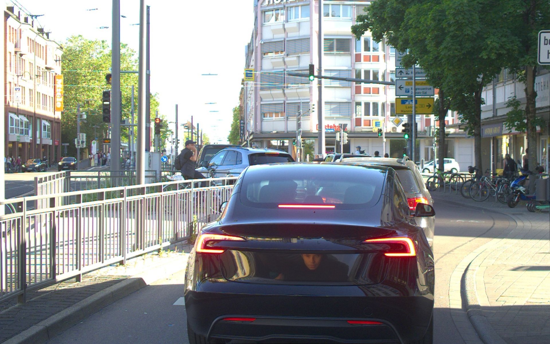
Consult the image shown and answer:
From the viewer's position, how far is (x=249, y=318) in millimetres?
6607

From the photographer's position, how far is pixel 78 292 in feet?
31.7

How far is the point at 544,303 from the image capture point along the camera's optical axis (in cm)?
1008

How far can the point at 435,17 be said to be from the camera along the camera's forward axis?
29.2 metres

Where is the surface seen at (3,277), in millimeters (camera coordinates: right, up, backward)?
(-2251, -898, -8185)

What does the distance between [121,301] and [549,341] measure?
4191mm

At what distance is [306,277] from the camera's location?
258 inches

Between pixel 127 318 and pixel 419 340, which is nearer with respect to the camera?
pixel 419 340

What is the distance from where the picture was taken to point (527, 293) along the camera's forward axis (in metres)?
10.7

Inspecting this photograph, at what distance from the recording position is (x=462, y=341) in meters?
8.19

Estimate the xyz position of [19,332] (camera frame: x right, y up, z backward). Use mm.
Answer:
(-2010, -1284, -7763)

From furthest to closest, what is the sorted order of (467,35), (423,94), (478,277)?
1. (423,94)
2. (467,35)
3. (478,277)

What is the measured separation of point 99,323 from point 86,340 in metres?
0.73

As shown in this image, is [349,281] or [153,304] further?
[153,304]

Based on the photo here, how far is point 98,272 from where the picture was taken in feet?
36.6

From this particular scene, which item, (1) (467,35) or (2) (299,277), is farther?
(1) (467,35)

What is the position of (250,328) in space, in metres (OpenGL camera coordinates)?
(-0.15, -1.07, -6.58)

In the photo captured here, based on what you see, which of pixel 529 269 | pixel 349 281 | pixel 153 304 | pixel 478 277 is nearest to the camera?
pixel 349 281

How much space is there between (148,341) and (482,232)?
12071mm

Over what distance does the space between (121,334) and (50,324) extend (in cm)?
60

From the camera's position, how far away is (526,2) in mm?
27802

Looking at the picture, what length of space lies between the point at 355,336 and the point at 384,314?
0.83 ft

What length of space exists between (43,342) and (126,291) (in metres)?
2.51
